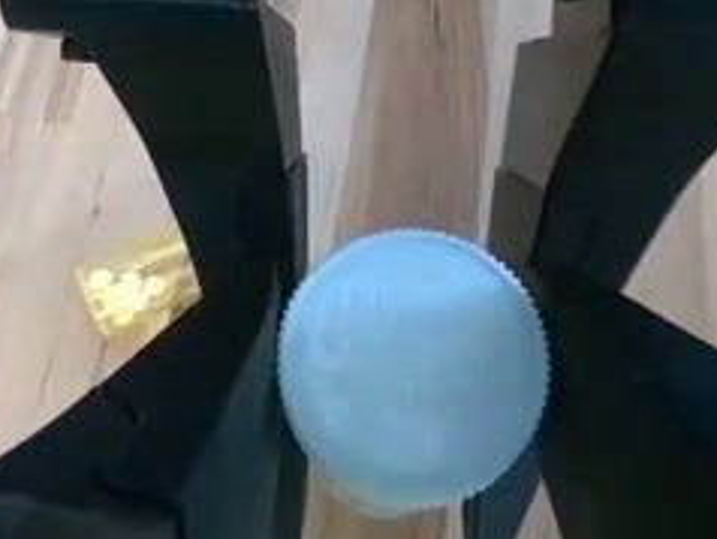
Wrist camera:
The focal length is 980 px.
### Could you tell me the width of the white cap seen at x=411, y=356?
25 millimeters.

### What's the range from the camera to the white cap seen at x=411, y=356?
91 millimeters.

